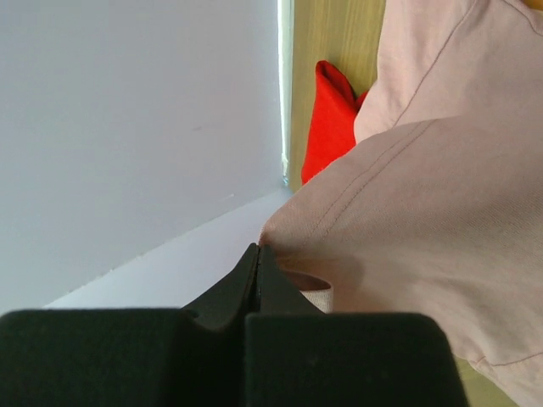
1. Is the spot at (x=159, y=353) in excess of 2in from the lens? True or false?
False.
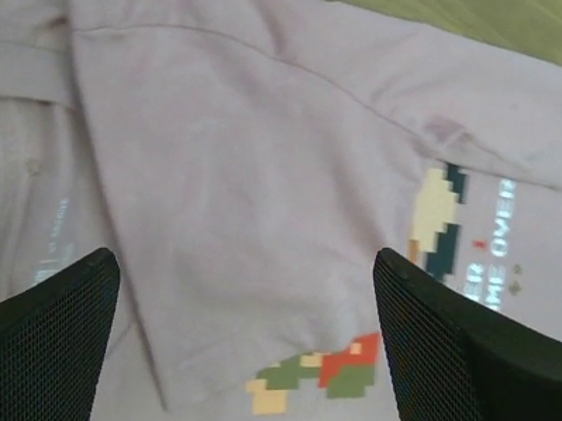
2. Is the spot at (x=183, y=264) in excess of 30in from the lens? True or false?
False.
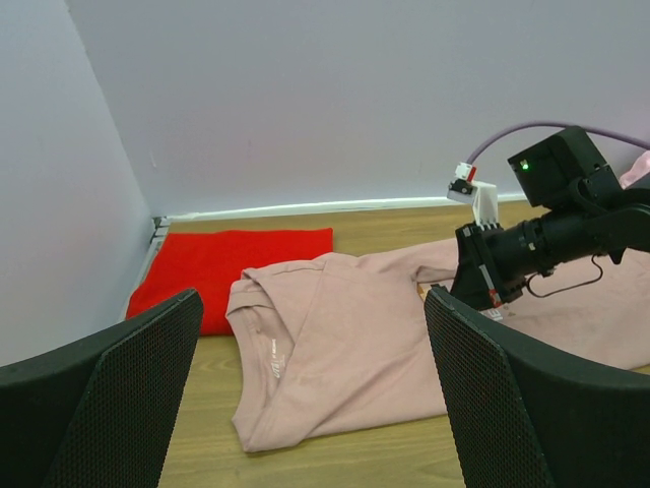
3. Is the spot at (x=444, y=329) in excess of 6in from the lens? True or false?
False.
